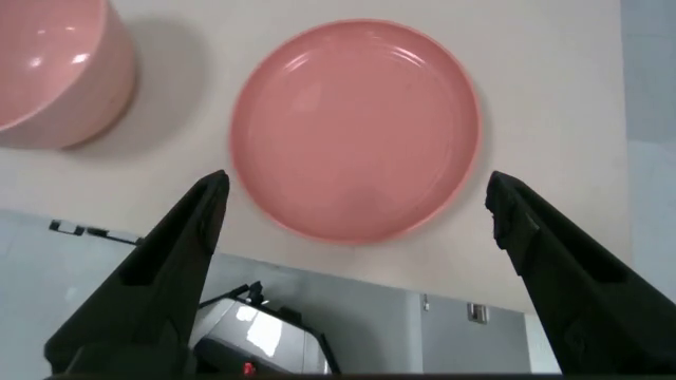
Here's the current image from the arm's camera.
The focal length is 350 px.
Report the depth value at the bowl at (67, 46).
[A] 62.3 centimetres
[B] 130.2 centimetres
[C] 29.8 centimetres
C

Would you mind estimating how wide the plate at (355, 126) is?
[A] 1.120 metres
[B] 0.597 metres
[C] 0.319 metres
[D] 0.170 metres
D

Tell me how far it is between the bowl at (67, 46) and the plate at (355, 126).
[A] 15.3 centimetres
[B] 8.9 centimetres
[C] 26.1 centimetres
C

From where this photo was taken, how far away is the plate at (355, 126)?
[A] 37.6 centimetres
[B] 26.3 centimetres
B

